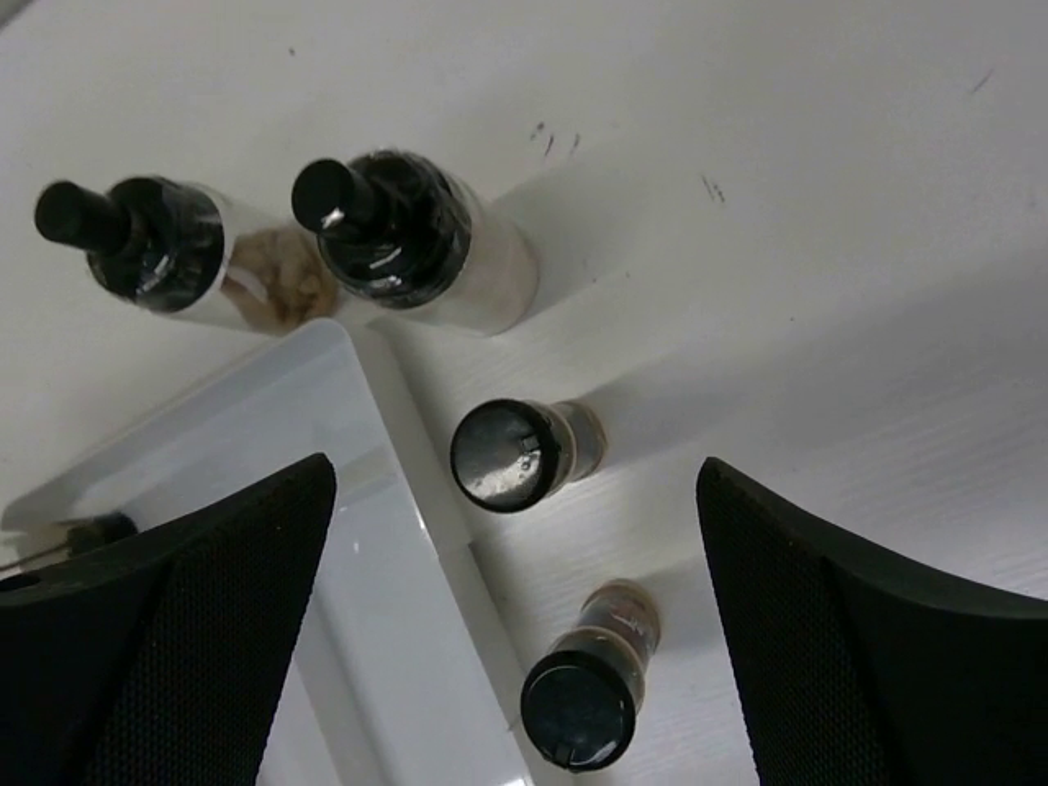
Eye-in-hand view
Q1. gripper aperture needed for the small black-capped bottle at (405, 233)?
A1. roughly 5.5 centimetres

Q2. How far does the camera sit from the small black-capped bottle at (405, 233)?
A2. Its depth is about 22.9 centimetres.

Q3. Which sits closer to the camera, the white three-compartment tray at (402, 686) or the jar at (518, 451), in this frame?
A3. Closer: the jar

